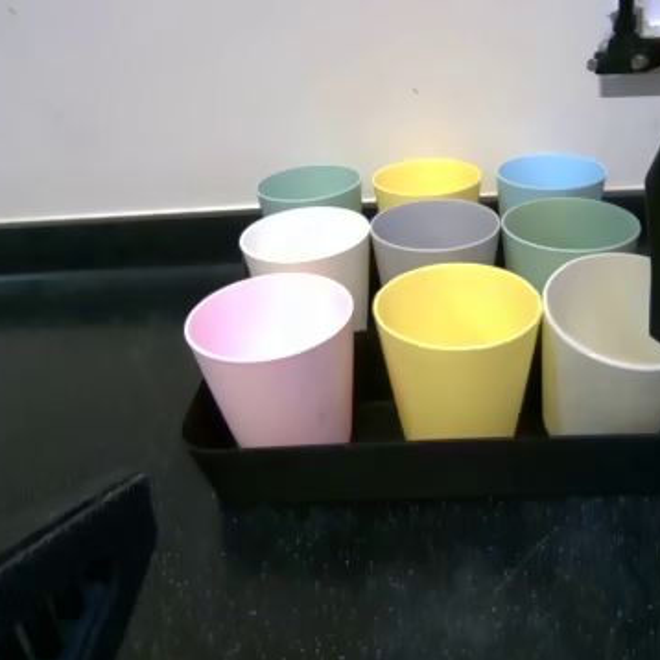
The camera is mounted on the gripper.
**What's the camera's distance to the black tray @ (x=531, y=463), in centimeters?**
It's 26.8 cm away.

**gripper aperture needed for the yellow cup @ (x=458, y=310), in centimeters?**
That'd be about 6.3 cm.

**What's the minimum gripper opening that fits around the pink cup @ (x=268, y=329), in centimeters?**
I'd put it at 6.6 cm.

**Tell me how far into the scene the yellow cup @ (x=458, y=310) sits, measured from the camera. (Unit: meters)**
Around 0.304 m.

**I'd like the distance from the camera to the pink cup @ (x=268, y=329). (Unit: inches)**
Somewhere near 11.3 in.

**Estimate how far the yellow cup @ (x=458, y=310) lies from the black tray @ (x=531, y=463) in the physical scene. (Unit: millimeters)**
Roughly 84 mm in a straight line.

